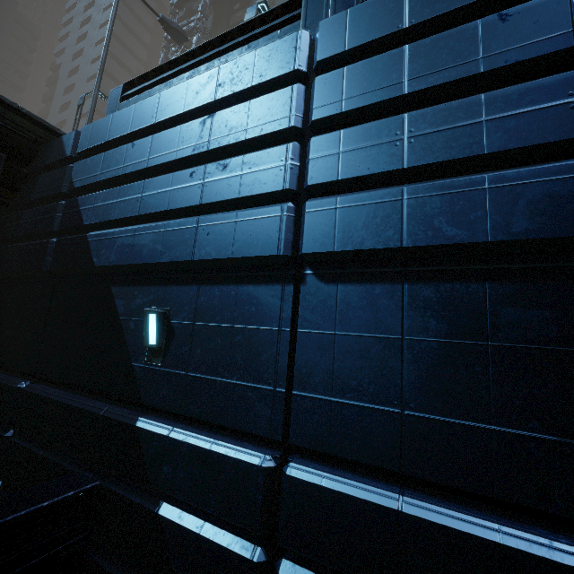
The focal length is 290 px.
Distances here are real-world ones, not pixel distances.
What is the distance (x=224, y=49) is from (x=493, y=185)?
584cm

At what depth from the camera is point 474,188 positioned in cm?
285

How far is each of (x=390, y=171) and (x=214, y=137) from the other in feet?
9.77

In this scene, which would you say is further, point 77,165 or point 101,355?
point 77,165

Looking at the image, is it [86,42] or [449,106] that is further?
[86,42]

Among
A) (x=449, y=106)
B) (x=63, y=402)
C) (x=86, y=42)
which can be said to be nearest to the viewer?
(x=449, y=106)

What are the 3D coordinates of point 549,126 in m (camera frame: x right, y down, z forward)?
(2.44, -1.50, 2.67)

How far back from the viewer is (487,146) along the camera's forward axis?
2869mm

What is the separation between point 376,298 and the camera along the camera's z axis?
328 cm

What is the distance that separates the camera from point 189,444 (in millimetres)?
3768

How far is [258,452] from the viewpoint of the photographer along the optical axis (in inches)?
135

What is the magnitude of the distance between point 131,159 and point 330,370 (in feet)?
18.1

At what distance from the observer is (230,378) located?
3932mm

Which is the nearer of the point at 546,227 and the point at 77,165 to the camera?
the point at 546,227

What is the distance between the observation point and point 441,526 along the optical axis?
246 cm

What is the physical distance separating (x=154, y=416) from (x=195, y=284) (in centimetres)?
214

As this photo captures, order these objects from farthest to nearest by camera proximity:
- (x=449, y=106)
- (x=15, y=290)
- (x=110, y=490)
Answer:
1. (x=15, y=290)
2. (x=110, y=490)
3. (x=449, y=106)

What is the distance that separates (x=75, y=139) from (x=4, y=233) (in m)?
3.36

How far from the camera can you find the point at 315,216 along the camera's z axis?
3.59 meters

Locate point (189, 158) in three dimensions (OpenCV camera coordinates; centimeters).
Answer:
(-167, -221, 493)

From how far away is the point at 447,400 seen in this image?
2.79 metres

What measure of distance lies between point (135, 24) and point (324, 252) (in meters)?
59.3

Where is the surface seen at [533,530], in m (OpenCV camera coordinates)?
(2.00, 1.98, 2.33)
